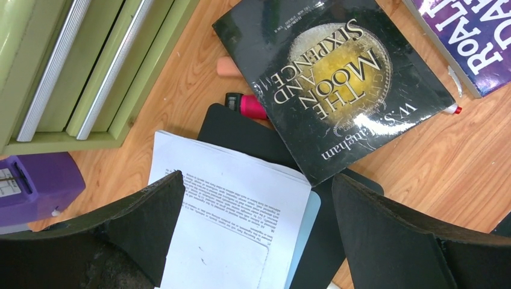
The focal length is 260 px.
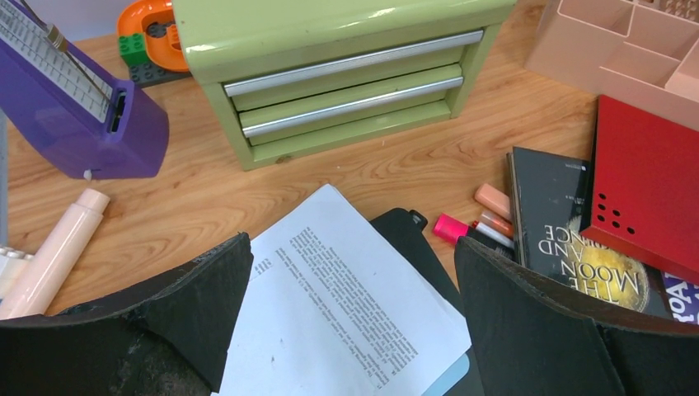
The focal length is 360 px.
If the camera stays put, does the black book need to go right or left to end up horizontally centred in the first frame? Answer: Left
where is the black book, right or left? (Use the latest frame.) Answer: Right
